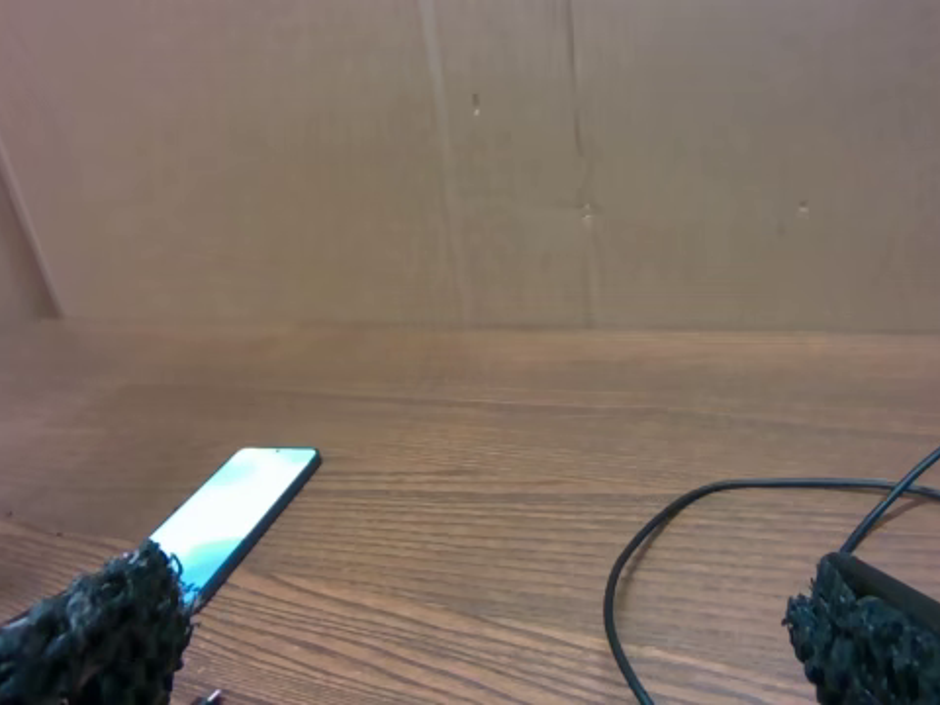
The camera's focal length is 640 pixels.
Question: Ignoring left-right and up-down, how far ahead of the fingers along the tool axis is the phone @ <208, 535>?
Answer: About 25.0 cm, forward only.

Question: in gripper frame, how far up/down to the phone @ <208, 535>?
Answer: Move 20.9 cm down.

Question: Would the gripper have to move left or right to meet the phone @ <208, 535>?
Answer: Confirmed: left.

